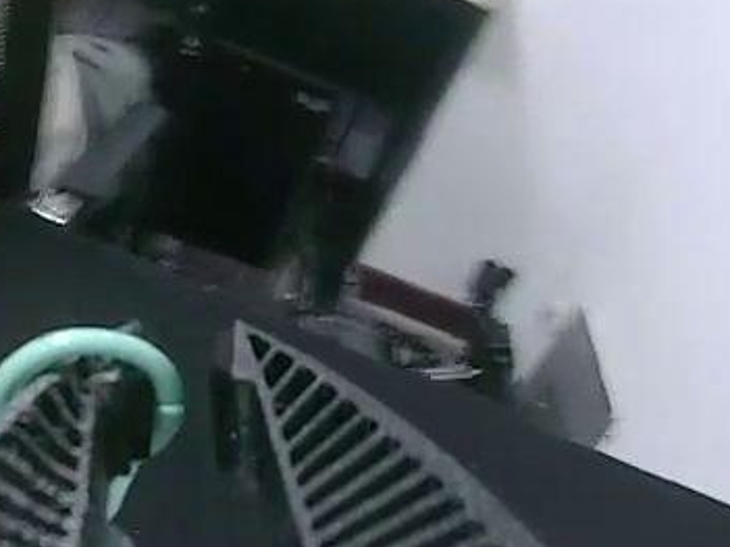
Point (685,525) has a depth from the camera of 49 centimeters.
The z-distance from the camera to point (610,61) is 154 centimeters.
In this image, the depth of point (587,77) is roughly 158 centimeters.
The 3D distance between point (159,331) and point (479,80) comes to 134 centimeters.
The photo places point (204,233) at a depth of 161 centimeters.
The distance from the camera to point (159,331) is 46 centimeters.
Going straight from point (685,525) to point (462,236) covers 130 centimeters.
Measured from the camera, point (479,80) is 171 centimeters away.
